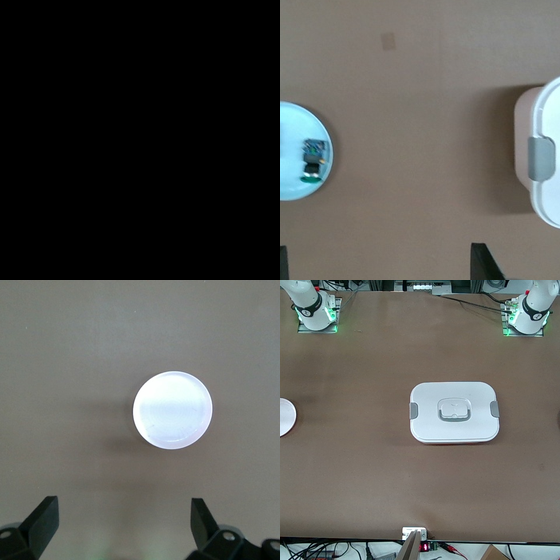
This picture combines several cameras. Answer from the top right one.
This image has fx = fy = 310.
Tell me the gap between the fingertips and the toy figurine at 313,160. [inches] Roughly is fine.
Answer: 17 inches
